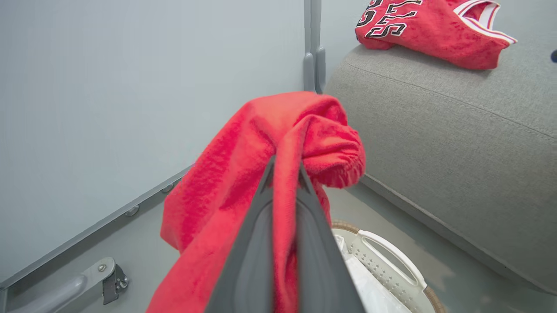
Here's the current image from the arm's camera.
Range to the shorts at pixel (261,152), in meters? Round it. 0.10
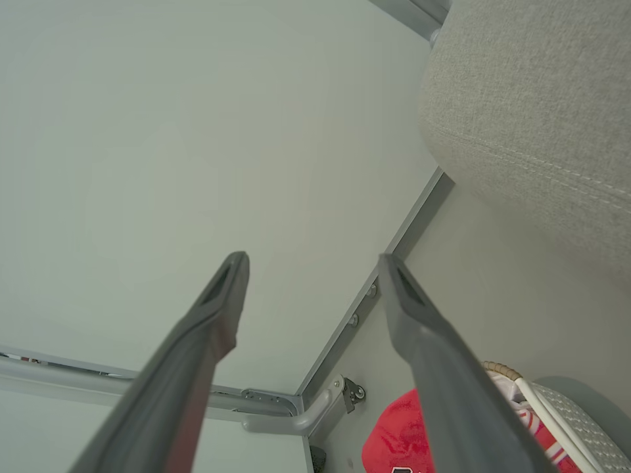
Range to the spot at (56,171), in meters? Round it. 0.56
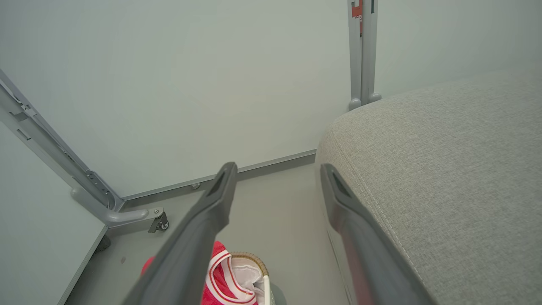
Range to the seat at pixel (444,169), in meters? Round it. 0.23
